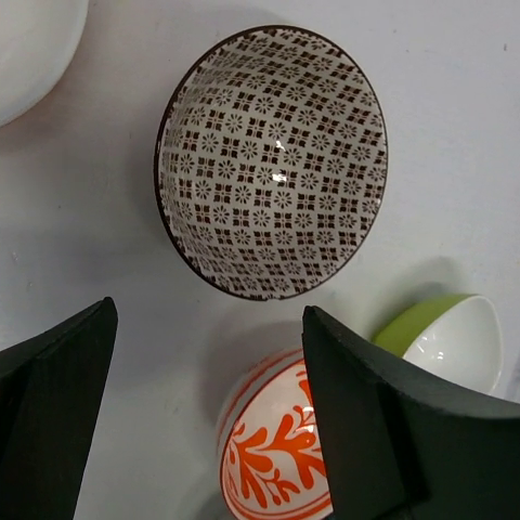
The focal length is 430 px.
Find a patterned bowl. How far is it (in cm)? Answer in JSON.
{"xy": [271, 159], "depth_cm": 22.6}
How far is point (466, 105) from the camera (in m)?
0.30
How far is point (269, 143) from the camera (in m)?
0.22
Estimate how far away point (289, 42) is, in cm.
16.9
